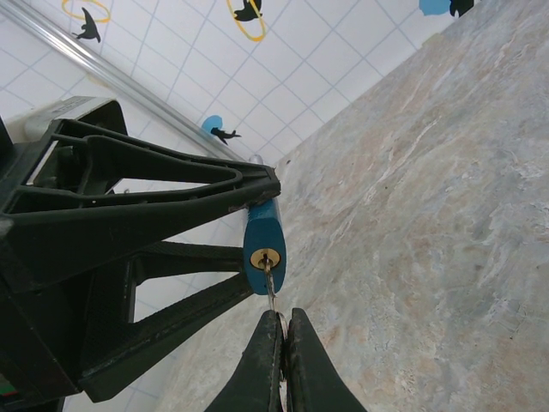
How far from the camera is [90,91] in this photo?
28.63 inches

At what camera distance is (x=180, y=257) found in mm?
146

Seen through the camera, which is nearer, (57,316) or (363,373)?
(57,316)

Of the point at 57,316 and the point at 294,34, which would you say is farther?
the point at 294,34

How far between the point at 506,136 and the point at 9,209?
12.30 inches

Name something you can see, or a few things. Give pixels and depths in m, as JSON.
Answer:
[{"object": "key", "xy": [271, 290], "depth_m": 0.118}]

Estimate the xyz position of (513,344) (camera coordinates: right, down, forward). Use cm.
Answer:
(12.7, 7.4, 17.9)

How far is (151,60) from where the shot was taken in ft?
2.328

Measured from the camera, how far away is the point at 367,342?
26.2cm

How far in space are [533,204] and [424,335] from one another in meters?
0.110

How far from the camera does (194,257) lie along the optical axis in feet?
0.479

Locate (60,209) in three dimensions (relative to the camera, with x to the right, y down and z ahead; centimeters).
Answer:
(-5.5, 0.1, 8.5)

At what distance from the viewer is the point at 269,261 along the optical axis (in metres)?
0.119

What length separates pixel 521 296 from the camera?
18.8cm

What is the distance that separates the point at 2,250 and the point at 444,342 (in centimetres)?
22.8

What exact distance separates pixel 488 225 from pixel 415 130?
6.90 inches

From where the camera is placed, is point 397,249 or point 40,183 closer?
point 40,183

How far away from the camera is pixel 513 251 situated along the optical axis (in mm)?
207
